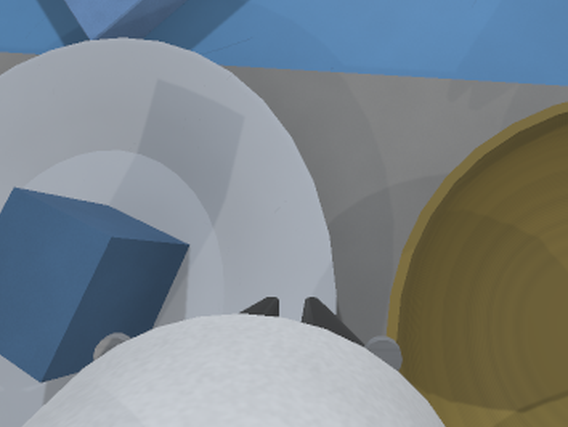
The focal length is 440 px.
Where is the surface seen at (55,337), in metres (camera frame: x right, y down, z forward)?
(-0.072, 0.038, 0.158)

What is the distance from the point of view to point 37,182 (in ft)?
0.77

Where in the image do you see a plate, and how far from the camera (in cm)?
(84, 143), 22.7 cm

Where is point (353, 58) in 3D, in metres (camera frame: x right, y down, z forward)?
(0.033, -0.072, 0.193)

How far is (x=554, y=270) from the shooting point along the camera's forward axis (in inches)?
5.93

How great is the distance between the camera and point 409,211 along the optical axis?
6.86 inches

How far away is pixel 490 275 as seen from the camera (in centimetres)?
15.4

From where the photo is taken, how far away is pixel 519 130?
119 mm

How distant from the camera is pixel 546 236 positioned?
0.497ft

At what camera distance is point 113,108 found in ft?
0.72

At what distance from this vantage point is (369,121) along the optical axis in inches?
7.25

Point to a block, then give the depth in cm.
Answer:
(64, 281), 16.0 cm
